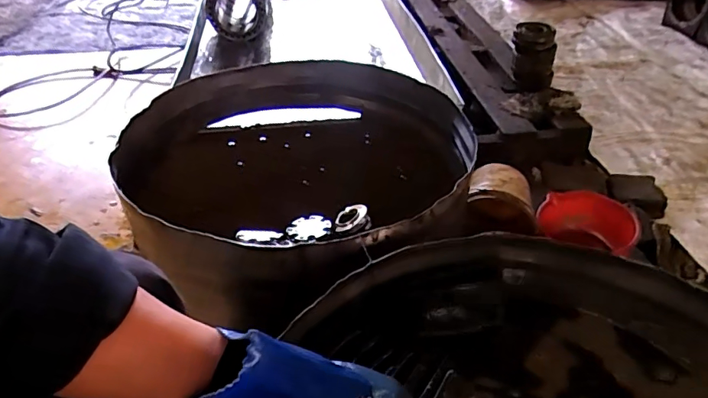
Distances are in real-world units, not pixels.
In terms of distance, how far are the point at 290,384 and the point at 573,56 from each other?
142.9 cm

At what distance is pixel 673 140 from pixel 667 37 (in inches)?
20.77

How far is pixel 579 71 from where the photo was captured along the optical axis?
4.522 feet

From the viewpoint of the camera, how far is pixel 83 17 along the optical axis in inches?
72.44

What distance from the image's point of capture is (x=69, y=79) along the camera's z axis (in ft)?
4.961

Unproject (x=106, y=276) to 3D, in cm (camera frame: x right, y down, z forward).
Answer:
(-15.4, 4.8, 30.3)

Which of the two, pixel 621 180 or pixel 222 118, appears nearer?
pixel 222 118

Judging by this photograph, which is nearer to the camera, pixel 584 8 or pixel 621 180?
pixel 621 180

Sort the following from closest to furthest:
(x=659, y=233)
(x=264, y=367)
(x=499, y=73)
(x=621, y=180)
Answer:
(x=264, y=367), (x=659, y=233), (x=621, y=180), (x=499, y=73)

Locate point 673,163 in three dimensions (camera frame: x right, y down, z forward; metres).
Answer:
(0.728, -0.082, 1.109)

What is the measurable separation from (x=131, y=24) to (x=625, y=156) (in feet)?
5.474

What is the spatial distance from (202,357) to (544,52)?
40.27 inches

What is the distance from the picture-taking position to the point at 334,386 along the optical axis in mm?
301

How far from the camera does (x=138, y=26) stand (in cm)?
176.9

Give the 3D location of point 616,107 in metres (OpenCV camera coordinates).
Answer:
(0.687, -0.240, 1.275)

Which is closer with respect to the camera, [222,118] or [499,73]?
[222,118]

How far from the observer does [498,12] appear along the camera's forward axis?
1.555 m

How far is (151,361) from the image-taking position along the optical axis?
0.299 meters

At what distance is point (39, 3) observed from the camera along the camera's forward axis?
1.953m

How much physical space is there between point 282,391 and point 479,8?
1516 mm

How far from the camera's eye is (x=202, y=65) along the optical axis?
131.1 centimetres

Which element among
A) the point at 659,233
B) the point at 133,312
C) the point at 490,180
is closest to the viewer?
the point at 133,312

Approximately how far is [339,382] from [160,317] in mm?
123
